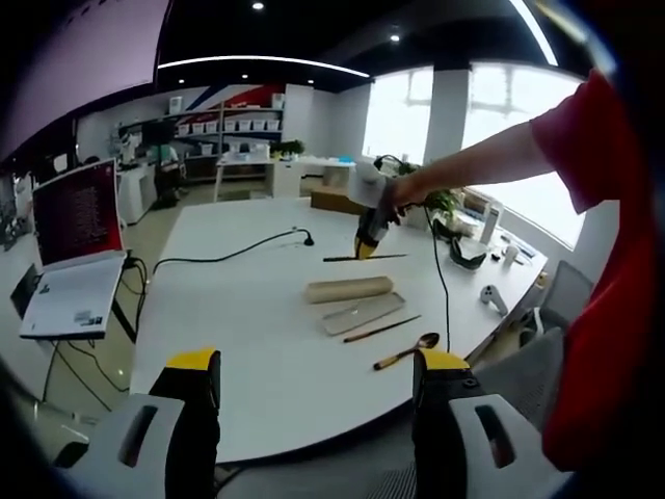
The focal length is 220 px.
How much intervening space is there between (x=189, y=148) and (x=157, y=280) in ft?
18.592

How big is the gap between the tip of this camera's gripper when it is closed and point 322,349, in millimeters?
322

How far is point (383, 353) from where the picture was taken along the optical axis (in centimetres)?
41.1

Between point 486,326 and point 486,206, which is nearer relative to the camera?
point 486,326

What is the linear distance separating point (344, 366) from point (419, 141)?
11.907 feet

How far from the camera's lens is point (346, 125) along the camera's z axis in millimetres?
4877

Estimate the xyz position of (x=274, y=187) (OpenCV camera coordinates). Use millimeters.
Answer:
(-727, -936, 3043)

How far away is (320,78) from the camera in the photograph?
4.604m

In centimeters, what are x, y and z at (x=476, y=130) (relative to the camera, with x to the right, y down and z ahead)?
(190.9, -153.1, 195.6)

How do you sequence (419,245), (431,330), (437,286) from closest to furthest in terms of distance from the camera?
(431,330), (437,286), (419,245)

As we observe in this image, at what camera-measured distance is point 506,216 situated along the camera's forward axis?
1.806m

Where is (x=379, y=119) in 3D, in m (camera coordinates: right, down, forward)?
(1.115, -2.701, 3.778)

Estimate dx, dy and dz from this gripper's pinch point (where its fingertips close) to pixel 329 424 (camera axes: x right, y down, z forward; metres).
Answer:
(0.011, 0.225, 0.148)

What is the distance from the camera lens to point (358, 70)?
3.519m

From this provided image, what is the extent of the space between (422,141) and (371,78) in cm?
223.2

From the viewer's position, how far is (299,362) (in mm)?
378

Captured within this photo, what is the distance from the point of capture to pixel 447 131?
2.346 meters

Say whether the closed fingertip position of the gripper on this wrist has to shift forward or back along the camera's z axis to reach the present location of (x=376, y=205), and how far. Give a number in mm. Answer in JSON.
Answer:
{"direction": "forward", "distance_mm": 250}

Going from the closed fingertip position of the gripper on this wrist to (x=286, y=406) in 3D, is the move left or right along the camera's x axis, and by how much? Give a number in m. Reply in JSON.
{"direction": "left", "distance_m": 0.061}

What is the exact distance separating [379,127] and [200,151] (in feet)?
14.423

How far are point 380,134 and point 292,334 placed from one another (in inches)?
172.86

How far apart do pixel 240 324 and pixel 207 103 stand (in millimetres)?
6341

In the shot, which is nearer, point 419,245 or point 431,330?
point 431,330

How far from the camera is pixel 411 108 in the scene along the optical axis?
9.728ft

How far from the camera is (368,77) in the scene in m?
3.626

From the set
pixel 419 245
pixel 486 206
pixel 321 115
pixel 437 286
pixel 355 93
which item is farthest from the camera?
pixel 321 115

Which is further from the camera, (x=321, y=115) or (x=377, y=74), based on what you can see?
(x=321, y=115)
